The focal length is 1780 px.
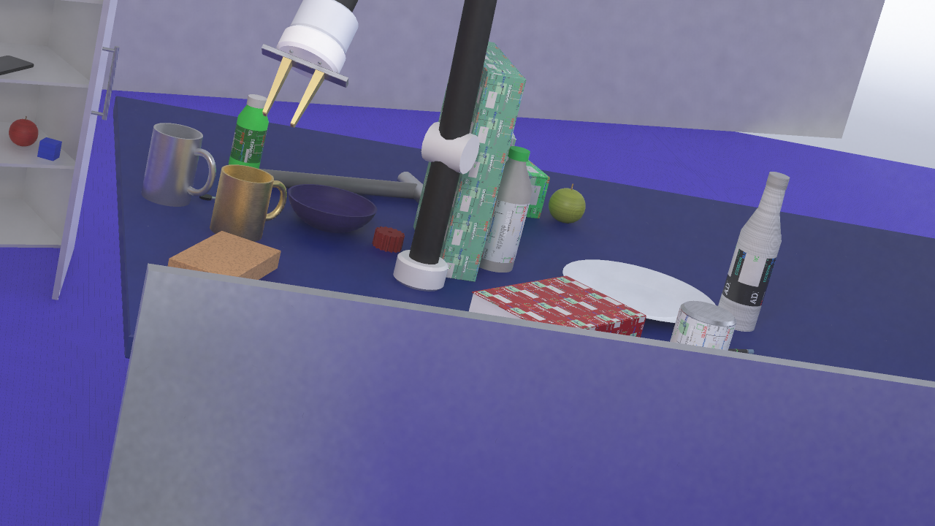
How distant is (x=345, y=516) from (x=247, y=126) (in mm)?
908

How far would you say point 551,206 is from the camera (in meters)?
2.862

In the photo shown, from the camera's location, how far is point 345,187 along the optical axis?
107.63 inches

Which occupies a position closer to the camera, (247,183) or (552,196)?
(247,183)

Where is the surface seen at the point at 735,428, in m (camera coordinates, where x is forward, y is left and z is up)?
(2.029, -0.306, -0.189)

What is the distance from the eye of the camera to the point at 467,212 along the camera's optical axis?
2.459 m

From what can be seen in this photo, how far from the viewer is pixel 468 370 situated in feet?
6.349

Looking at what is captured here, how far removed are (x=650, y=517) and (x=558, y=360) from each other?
9.35 inches

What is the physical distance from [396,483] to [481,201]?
1.960ft

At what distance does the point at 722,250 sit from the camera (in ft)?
9.662

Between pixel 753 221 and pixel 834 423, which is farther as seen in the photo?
pixel 753 221

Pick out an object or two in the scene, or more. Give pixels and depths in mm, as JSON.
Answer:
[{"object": "bowl", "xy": [331, 207], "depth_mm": 2622}]

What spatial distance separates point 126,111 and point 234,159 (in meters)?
0.268

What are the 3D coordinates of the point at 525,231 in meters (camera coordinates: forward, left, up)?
(2.783, -0.091, 0.049)

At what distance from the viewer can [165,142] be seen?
8.095 ft

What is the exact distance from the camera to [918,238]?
3336mm

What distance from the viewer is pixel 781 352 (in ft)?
8.293

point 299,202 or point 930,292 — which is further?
point 930,292
